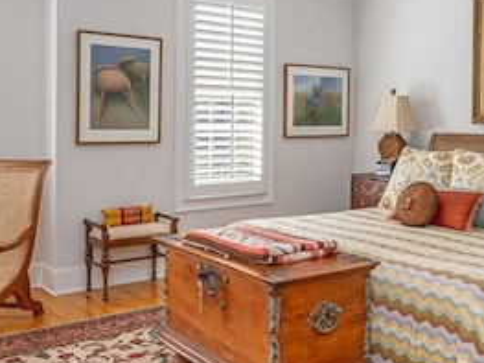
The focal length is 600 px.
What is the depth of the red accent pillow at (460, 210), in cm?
378.7
